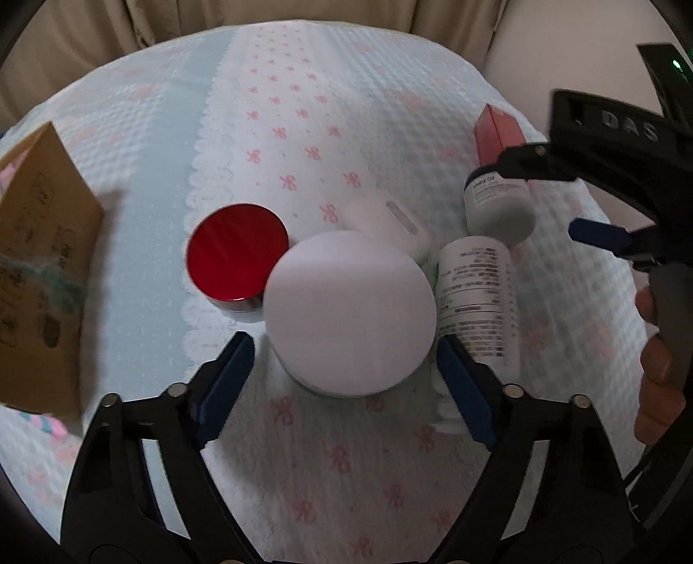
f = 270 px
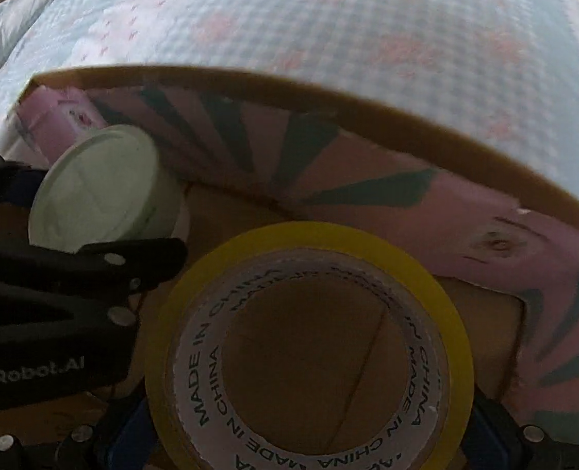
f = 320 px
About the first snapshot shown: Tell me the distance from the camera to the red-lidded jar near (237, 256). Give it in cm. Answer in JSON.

{"estimate_cm": 11.8}

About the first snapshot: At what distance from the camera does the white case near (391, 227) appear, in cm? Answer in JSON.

{"estimate_cm": 14.9}

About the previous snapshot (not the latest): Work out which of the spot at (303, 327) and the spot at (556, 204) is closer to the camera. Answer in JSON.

{"estimate": "spot at (303, 327)"}

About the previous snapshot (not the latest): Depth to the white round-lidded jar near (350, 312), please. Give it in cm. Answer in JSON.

{"estimate_cm": 9.9}

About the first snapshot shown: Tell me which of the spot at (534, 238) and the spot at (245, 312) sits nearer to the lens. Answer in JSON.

{"estimate": "spot at (245, 312)"}

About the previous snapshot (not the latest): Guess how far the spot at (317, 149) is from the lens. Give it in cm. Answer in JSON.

{"estimate_cm": 19.2}

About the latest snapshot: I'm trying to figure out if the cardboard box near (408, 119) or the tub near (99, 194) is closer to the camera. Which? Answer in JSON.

{"estimate": "cardboard box"}

